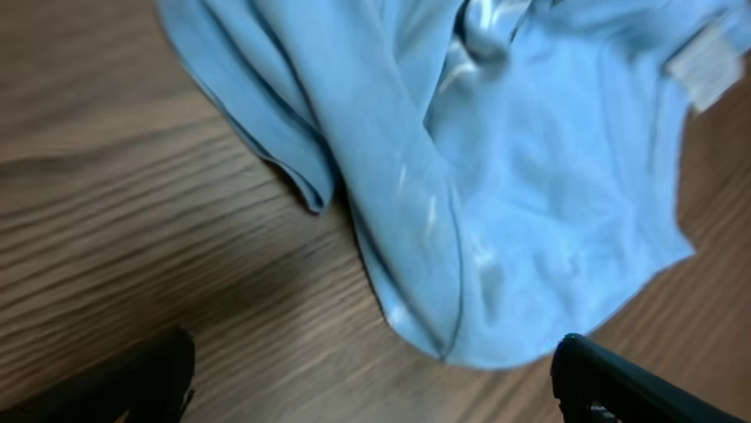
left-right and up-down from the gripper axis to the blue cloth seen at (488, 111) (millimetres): right by 49, up by 39
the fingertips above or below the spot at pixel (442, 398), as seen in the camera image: above
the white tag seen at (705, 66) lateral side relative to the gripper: right
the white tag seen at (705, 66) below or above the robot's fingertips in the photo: above
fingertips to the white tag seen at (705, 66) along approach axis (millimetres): 190
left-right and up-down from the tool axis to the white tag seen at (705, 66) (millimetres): right by 212, up by 50
